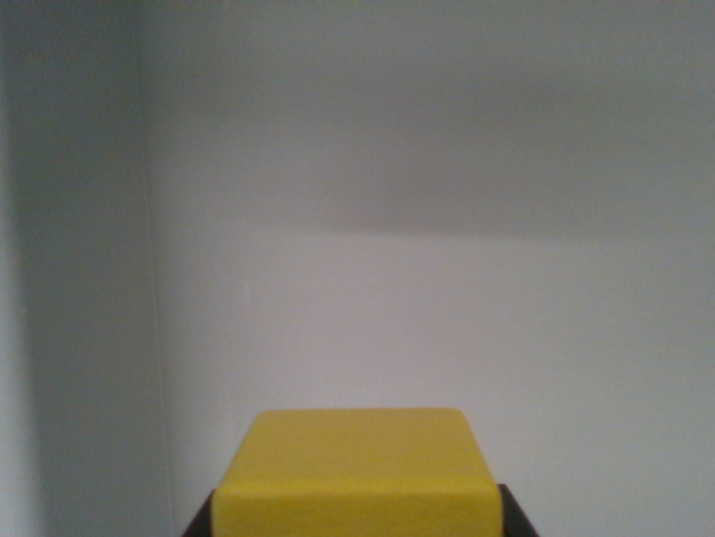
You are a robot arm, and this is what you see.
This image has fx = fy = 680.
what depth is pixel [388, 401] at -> 31.0 cm
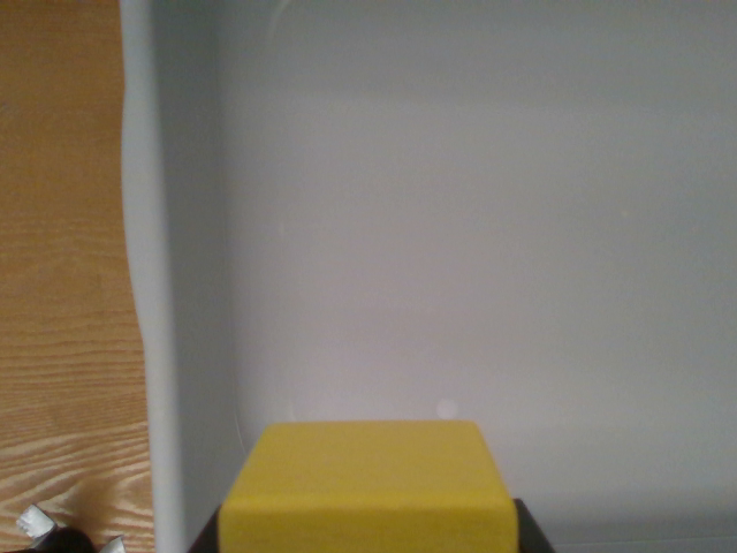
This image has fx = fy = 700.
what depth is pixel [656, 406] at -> 49.1 cm
